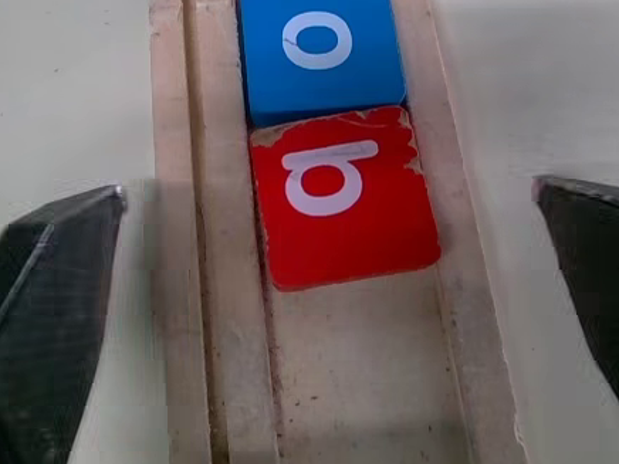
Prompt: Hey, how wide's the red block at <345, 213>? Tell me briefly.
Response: Close to 1.2 inches.

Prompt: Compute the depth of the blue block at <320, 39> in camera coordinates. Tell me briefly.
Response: It's 4.4 inches away.

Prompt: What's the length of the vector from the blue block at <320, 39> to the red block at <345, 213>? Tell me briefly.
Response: Best guess: 1.4 inches.

